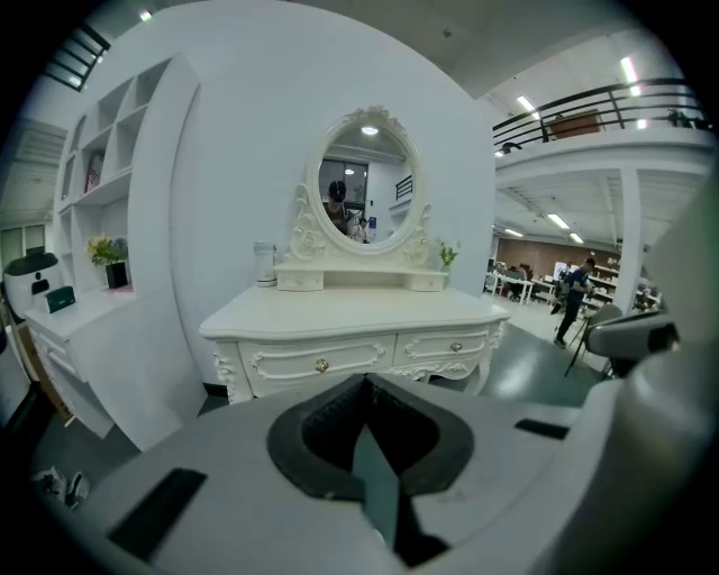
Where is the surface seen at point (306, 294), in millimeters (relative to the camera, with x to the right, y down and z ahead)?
(-198, 21, 588)

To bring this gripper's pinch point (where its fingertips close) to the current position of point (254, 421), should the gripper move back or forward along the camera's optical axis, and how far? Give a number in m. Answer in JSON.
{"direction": "back", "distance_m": 0.063}

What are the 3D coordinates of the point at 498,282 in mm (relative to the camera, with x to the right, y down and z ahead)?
(4594, -218, 4756)

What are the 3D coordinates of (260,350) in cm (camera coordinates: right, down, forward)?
(-22.9, 14.1, 33.7)

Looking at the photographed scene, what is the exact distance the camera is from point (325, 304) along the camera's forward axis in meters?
0.513

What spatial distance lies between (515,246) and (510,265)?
0.692 meters

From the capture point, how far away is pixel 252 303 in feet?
1.526

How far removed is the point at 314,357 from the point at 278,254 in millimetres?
506

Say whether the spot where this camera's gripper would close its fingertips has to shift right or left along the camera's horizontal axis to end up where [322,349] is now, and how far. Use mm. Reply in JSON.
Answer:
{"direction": "left", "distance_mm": 98}

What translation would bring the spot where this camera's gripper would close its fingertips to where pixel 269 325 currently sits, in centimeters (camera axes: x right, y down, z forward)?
(-22.2, 3.1, 24.9)

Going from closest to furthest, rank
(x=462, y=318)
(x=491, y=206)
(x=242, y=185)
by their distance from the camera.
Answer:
(x=462, y=318) → (x=242, y=185) → (x=491, y=206)

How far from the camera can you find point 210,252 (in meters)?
0.613

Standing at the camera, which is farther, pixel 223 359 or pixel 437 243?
pixel 437 243

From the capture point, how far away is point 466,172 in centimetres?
78.9

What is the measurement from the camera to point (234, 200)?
58.4cm

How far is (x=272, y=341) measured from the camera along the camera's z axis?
1.088ft

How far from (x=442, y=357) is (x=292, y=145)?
1.022 metres

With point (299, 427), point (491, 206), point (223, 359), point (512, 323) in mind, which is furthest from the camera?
point (512, 323)

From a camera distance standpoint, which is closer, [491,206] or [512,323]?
[491,206]

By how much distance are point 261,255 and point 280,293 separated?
0.603 ft

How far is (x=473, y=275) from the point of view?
97.7cm

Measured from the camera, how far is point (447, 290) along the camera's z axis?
0.794 m

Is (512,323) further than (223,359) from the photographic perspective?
Yes

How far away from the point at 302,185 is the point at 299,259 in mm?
309

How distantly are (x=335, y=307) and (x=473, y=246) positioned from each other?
3.073 ft

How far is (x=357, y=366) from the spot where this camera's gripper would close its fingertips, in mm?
358

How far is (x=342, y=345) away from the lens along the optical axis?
0.397 meters
